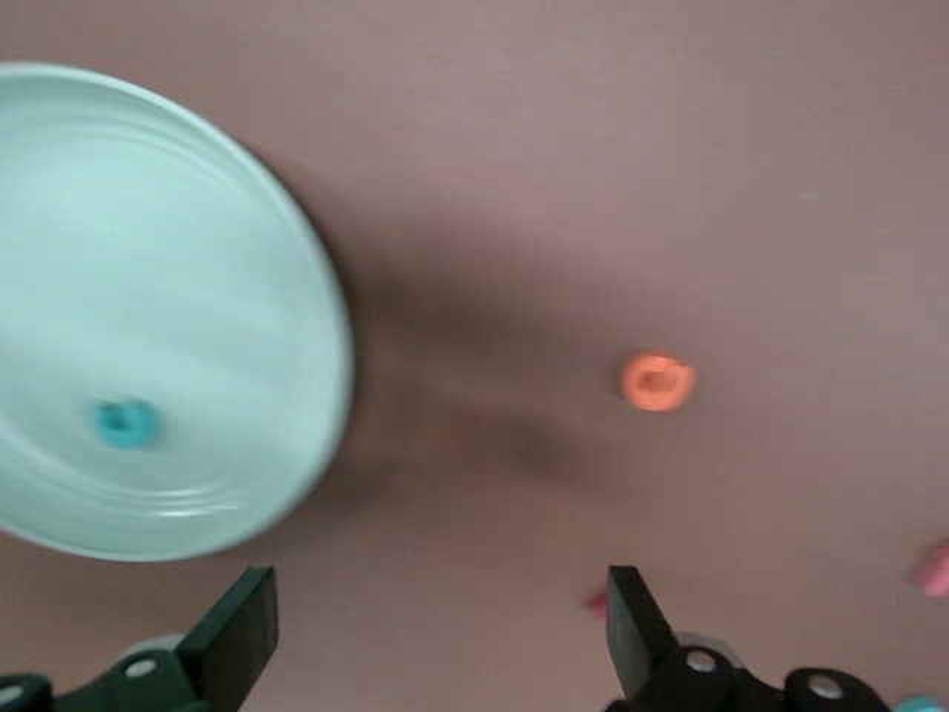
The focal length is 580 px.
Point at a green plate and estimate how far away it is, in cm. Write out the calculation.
Position in the image: (175, 341)
Edge pixels: (176, 106), (176, 558)
Size in the image = 558 - 106 = 452 px
True size ≈ 18.7 cm
Depth = focal length * true size / size in the image = 580 * 18.7 / 452 = 24.0 cm
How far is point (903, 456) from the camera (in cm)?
26.5
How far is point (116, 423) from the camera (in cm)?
25.4
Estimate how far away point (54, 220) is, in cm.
22.9
